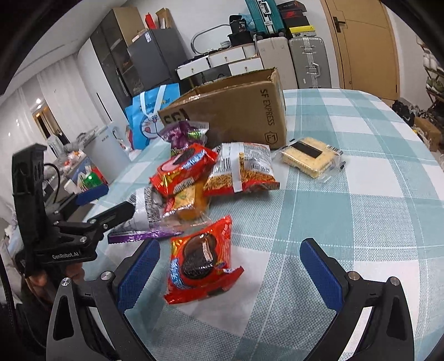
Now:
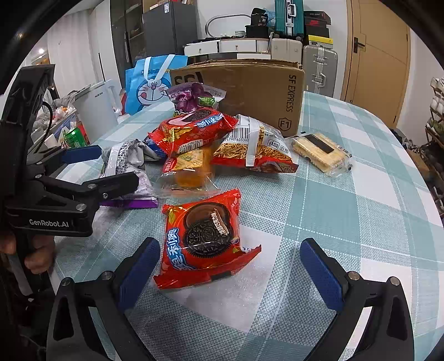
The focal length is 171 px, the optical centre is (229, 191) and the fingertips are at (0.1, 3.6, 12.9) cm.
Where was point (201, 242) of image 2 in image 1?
[193, 268]
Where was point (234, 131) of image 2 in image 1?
[217, 163]
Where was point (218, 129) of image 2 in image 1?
[204, 164]
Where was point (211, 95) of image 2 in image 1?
[197, 128]
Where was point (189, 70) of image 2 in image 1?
[173, 108]
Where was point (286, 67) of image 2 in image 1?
[254, 83]
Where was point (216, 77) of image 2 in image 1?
[198, 109]
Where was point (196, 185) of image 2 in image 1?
[193, 218]
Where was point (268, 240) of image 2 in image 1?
[258, 257]
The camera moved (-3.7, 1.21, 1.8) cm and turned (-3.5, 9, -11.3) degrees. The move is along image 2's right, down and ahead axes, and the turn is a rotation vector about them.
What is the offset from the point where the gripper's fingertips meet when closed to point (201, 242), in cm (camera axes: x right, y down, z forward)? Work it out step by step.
Same point in image 1: (193, 268)
Lens distortion: too large to triangulate
Depth ~ 9.1 cm
Right of the camera = (x - centre x) * depth / focal length = (201 - 229) * 9.1 / 171 = -1.5 cm
Down from the camera = (y - centre y) * depth / focal length = (242 - 191) * 9.1 / 171 = 2.7 cm
From the fingertips = (right, down, depth) - fingertips = (-1.5, 2.7, 9.1) - (0.1, 3.6, 12.9) = (-1.6, -0.9, -3.8) cm
Between the fingers? maybe
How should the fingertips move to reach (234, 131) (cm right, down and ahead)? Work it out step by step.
Same point in image 1: (217, 163)
Lens distortion: small
With the camera's turn undone = (217, 163) rotated by (3.5, -9, 11.3) degrees = (196, 147)
Shift in x = 196 - 234 = -38 px
Pixels from centre = 196 - 229 = -33 px
Depth = (focal length * move right - pixels from centre * move ahead) / shift = (171 * (-3.7) - (-33) * 1.8) / (-38) = (-632.7 - (-59.4)) / (-38) = -573.3 / (-38) = 15.1 cm
Right of the camera ~ 0.4 cm
Down from the camera ~ -5.6 cm
From the fingertips = (right, down, depth) - fingertips = (0.4, -5.6, 15.1) - (0.1, 3.6, 12.9) = (0.3, -9.2, 2.2) cm
Between the fingers? no
